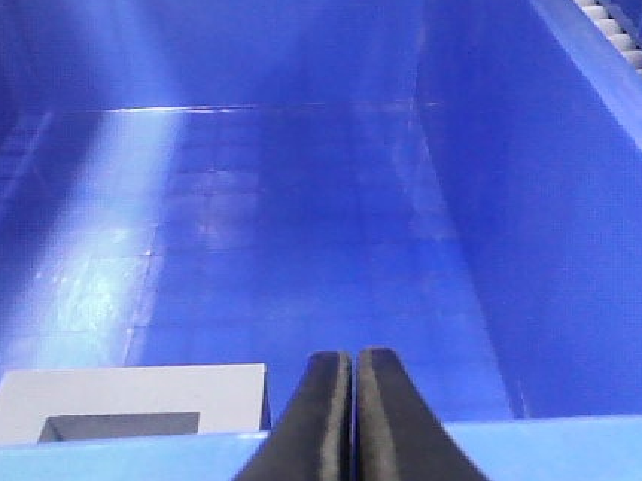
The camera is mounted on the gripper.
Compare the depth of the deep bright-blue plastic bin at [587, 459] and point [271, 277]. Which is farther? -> Ranking the deep bright-blue plastic bin at [587, 459] and point [271, 277] by depth, the farther comes out as point [271, 277].
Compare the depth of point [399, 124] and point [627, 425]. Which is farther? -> Ranking point [399, 124] and point [627, 425] by depth, the farther comes out as point [399, 124].
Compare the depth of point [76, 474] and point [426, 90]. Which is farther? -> Ranking point [76, 474] and point [426, 90] by depth, the farther comes out as point [426, 90].
